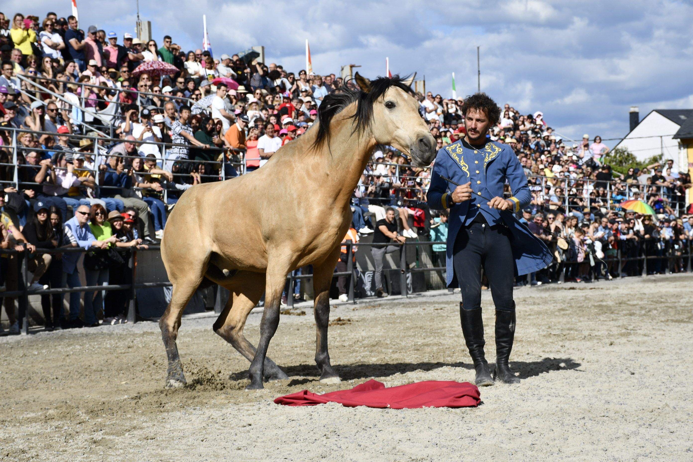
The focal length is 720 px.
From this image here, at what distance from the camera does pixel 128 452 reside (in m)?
4.14

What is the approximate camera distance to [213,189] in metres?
6.79

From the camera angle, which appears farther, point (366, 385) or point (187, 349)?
point (187, 349)

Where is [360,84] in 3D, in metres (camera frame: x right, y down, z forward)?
(0.11, -1.23, 6.07)

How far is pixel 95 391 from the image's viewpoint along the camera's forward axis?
626cm

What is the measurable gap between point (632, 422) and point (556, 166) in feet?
72.9

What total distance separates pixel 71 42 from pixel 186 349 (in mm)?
10143

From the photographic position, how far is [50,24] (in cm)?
1600

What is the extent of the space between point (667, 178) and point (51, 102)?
1001 inches

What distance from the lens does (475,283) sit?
236 inches

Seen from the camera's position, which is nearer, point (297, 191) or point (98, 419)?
point (98, 419)

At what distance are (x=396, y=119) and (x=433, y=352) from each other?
3.09 m

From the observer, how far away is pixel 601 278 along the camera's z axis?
21859mm

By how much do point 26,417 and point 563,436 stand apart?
3699mm

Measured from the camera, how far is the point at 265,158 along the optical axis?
14.8 metres

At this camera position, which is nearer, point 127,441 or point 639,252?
point 127,441

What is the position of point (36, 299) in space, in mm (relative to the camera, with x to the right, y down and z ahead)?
(-4765, 1046, 11094)

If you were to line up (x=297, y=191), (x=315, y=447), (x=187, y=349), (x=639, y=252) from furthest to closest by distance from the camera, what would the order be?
(x=639, y=252) > (x=187, y=349) > (x=297, y=191) > (x=315, y=447)

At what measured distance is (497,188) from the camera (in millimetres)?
6066

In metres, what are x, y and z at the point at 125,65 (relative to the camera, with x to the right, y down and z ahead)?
(-5.18, -3.87, 16.92)

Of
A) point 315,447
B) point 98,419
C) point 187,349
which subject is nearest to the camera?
point 315,447

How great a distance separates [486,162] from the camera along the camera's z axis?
19.9 feet

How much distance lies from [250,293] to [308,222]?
154 cm
